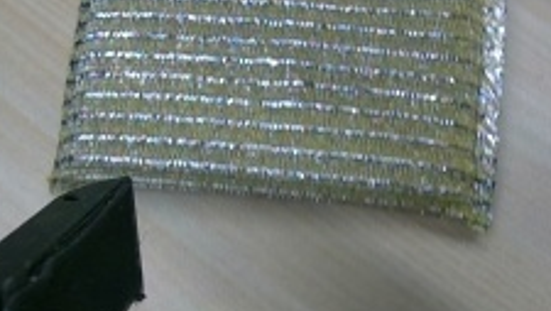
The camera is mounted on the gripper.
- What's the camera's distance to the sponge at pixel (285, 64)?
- 157 mm.
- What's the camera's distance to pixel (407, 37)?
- 153 mm.
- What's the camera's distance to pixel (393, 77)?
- 151 mm.
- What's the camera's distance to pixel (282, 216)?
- 158 mm.
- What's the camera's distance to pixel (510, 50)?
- 160 mm.
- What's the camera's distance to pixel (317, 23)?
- 159 mm.
